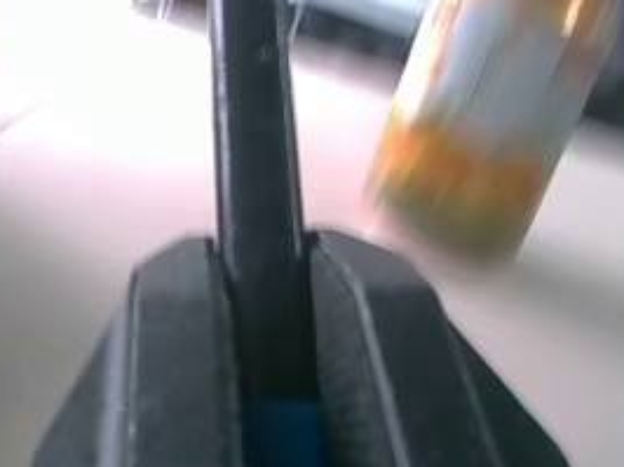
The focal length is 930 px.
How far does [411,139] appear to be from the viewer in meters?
0.332

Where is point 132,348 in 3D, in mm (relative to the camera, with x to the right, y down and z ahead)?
(-13, 9, 69)

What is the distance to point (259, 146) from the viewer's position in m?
0.096

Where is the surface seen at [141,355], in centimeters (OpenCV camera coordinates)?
(-1.2, 0.9, 6.7)

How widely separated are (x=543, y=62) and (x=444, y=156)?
0.044 m

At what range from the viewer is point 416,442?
0.063 metres

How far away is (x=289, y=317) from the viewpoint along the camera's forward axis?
86 mm

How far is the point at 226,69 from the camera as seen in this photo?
101 millimetres

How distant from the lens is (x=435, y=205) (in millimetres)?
335

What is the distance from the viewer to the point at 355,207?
375 millimetres

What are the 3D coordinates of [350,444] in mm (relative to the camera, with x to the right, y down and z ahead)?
(3, 16, 71)

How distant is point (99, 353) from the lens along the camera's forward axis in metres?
0.074

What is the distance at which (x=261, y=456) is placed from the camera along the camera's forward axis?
75mm
